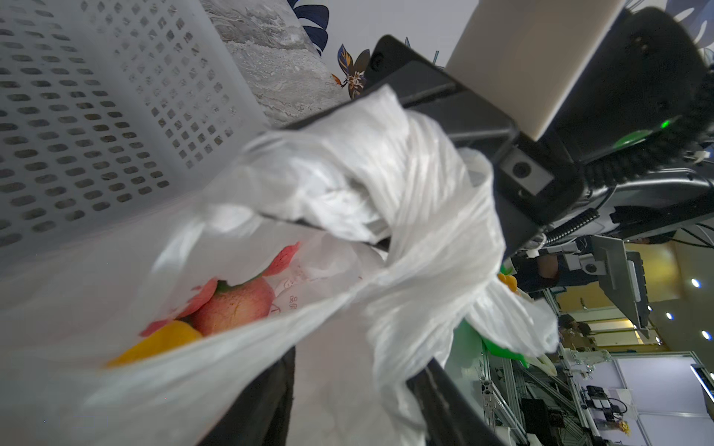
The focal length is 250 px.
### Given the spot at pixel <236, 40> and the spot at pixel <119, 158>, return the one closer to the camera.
the spot at pixel <119, 158>

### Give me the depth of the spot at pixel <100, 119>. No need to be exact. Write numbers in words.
eight inches

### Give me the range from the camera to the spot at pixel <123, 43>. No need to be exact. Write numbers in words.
nine inches

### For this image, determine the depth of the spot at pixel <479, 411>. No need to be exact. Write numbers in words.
twenty-four inches

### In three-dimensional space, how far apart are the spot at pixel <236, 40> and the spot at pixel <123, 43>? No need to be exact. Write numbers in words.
eight inches

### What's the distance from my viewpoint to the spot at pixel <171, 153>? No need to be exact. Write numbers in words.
nine inches

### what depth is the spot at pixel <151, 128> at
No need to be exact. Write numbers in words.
nine inches

